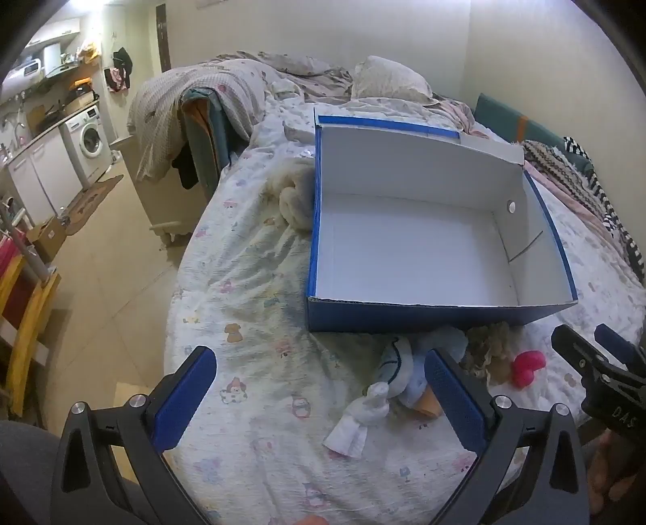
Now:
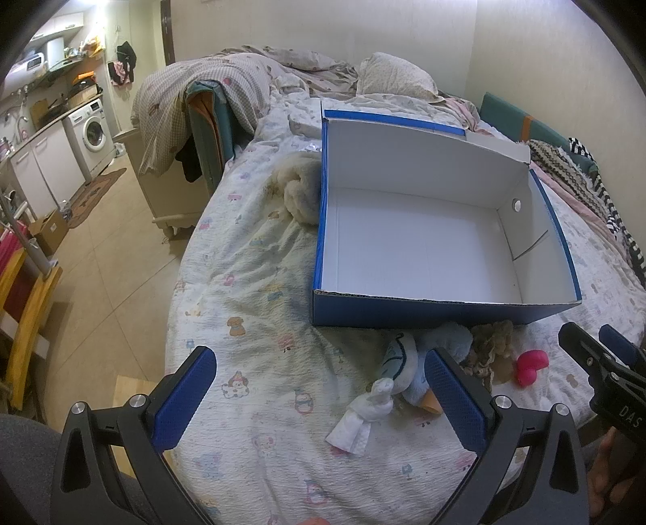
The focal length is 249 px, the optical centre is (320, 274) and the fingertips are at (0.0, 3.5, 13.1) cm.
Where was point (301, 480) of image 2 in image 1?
[300, 483]
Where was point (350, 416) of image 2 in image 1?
[347, 420]
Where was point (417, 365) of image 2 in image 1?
[413, 368]
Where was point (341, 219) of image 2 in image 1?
[336, 225]
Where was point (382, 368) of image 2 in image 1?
[378, 372]
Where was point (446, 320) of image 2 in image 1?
[441, 324]
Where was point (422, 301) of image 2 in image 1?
[416, 306]
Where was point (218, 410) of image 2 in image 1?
[217, 415]
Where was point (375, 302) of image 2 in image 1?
[369, 308]
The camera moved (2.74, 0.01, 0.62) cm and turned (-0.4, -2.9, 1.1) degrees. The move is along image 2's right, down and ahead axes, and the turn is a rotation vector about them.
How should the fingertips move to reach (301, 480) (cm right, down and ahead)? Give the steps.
Match in image 1: (300, 483)
Lens distortion: too large to triangulate
Depth ≈ 16.9 cm
Right of the camera ≈ -1.7 cm
Down from the camera ≈ 18.7 cm
Offset = (right, down, depth) − fingertips = (-1.7, 18.7, 16.9) − (0.0, 3.5, 13.1) = (-1.7, 15.2, 3.8) cm
Would the fingertips close on that exact spot? no
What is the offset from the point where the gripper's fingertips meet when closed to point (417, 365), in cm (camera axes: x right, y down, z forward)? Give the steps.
Match in image 1: (413, 368)
Lens distortion: too large to triangulate
Depth ≈ 20.4 cm
Right of the camera ≈ 8.8 cm
Down from the camera ≈ 8.2 cm
Offset = (right, down, depth) − fingertips = (8.8, 8.2, 20.4) − (0.0, 3.5, 13.1) = (8.8, 4.7, 7.3) cm
Would the fingertips close on that exact spot? no
